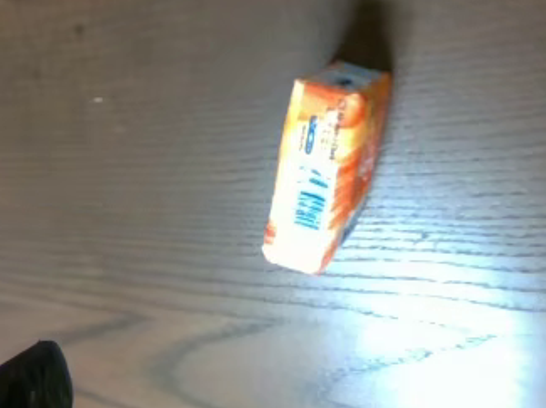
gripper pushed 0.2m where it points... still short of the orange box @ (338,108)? no
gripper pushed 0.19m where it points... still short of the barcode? no
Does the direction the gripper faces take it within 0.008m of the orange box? no
